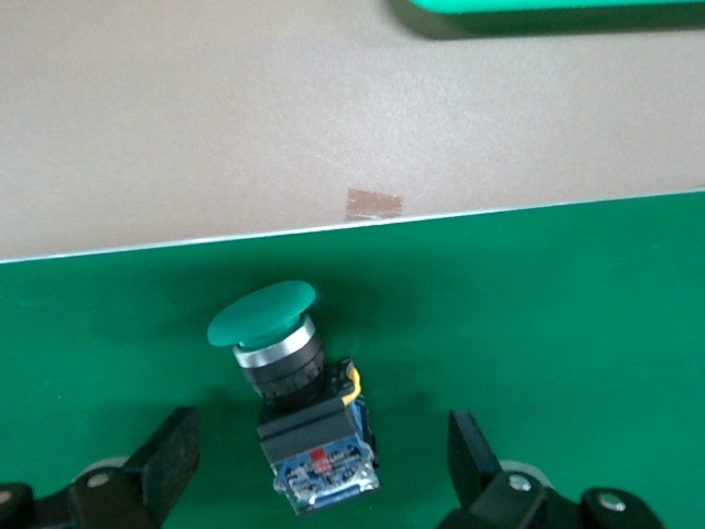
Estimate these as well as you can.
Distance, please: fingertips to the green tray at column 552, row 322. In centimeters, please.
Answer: 9.5
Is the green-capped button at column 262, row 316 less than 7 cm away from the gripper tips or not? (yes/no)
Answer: yes
